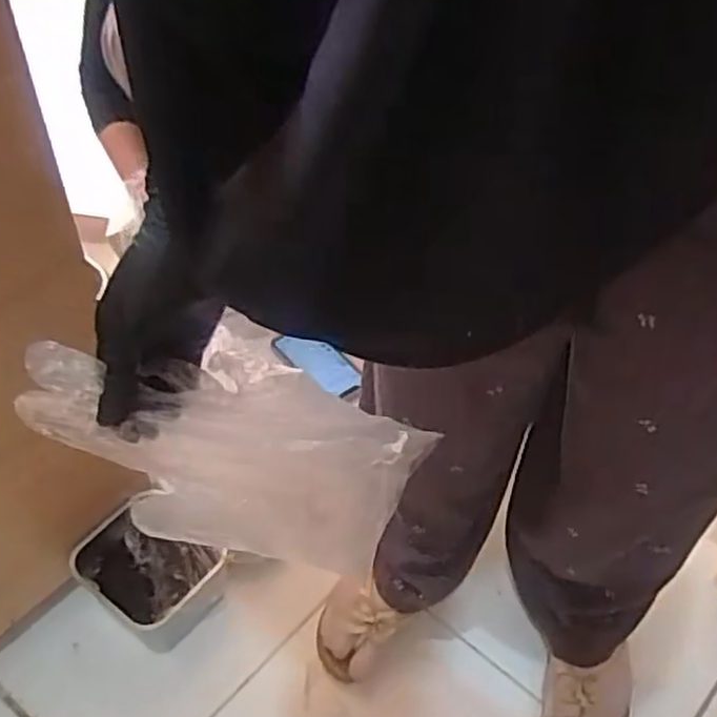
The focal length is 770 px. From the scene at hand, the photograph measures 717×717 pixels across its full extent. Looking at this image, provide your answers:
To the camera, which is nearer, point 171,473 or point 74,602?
point 171,473

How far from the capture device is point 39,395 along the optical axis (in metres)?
0.44

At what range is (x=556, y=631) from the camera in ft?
2.74

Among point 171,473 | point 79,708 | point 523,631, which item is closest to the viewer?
point 171,473

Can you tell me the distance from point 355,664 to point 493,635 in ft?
0.56

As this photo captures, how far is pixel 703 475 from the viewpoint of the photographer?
1.926 ft

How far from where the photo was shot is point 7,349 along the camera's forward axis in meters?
0.62

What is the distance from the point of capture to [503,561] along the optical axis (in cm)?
94.2

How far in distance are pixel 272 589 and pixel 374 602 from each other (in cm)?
13.9

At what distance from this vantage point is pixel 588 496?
682 mm

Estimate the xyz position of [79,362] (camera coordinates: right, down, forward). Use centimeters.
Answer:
(-16.3, 0.7, 44.9)

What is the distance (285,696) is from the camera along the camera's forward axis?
2.691 feet

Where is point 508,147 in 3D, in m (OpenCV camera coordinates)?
(0.055, -0.073, 0.308)

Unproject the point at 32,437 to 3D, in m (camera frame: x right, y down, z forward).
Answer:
(-0.297, 0.078, 0.685)

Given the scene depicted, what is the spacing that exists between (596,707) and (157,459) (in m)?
0.62

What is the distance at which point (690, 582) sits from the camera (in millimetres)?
915

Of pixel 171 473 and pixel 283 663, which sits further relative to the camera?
pixel 283 663

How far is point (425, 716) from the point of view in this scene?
81.2 cm

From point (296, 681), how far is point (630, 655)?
0.38 m

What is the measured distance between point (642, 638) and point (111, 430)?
694mm

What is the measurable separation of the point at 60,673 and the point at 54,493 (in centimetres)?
24.4

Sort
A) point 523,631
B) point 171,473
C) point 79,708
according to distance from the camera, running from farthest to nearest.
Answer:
point 523,631 → point 79,708 → point 171,473
